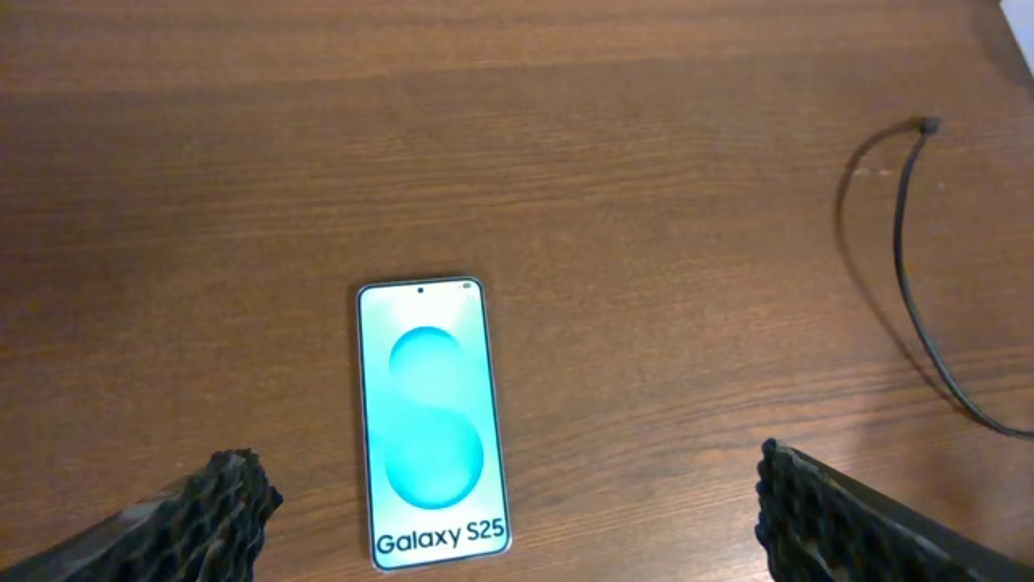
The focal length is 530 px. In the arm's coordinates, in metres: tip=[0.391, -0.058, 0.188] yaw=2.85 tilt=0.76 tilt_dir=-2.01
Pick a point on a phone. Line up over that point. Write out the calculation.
Phone: at (437, 482)
Going straight down, the gripper lands at: (463, 458)
Offset right in the image ~ -0.013 m
Offset up in the image ~ -0.012 m
Image right, in the arm's axes = (cos(yaw), sin(yaw)) = (cos(2.85), sin(2.85)) = (-0.958, 0.287)
Image up, in the arm's axes = (-sin(yaw), cos(yaw)) = (-0.287, -0.958)
Move = offset right * image right + offset up * image up = -0.013 * (-0.958, 0.287) + (-0.012) * (-0.287, -0.958) = (0.016, 0.008) m
Target = tip + move = (0.391, -0.058) + (0.016, 0.008) = (0.407, -0.050) m
Length of the move = sqrt(0.016**2 + 0.008**2) = 0.018 m
Lined up to begin with (within 0.02 m)? 0.018 < 0.02, so yes
